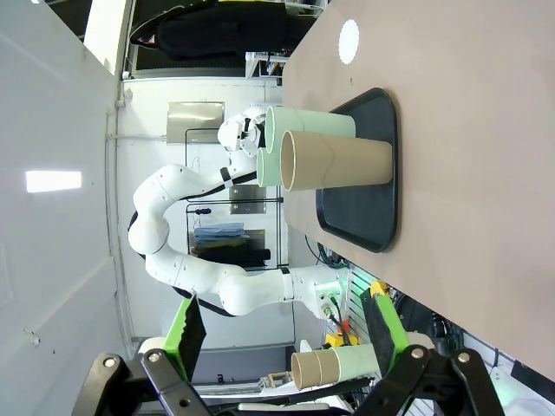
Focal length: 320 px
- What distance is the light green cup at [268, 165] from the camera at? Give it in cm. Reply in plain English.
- As far as I can tell, the light green cup at [268, 165] is 63.7 centimetres from the camera.
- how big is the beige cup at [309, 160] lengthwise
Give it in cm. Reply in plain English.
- Judging from the image, the beige cup at [309, 160] is about 16.6 centimetres long.
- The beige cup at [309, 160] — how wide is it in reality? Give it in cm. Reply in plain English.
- The width of the beige cup at [309, 160] is 7.0 centimetres.
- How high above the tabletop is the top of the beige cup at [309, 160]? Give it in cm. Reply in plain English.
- Measured up from the tabletop, the highest point of the beige cup at [309, 160] is at 16.1 centimetres.
